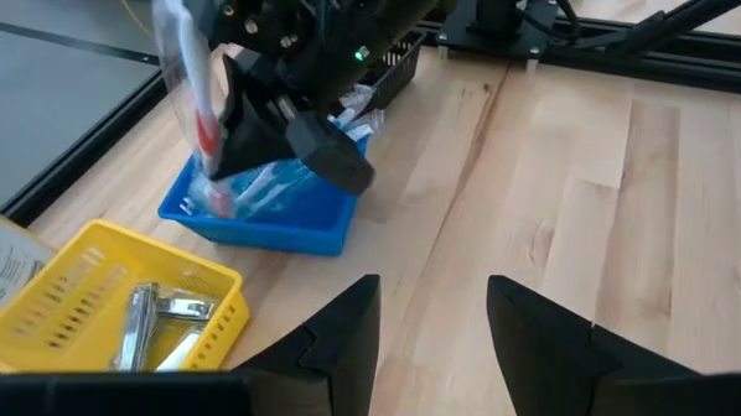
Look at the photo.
Query: How far vertically does the wrapped toothbrush at pixel (200, 92) sit from the gripper's forward line, in the gripper's own frame? Use a full sentence.
Result: For the arm to point straight at the wrapped toothbrush at pixel (200, 92), its up/down shift in the gripper's own frame is 5.0 cm up.
Query: How far to the side of the end effector does the wrapped toothbrush at pixel (200, 92) lie? Use a full sentence.
Result: The lateral shift required before the jaws line up with the wrapped toothbrush at pixel (200, 92) is 12.9 cm left.
Query: How far ahead of the fingertips is the wrapped toothbrush at pixel (200, 92), measured along the gripper's pointing direction? Use a full sentence.
Result: The forward distance from the fingertips along the gripper's axis to the wrapped toothbrush at pixel (200, 92) is 15.2 cm.
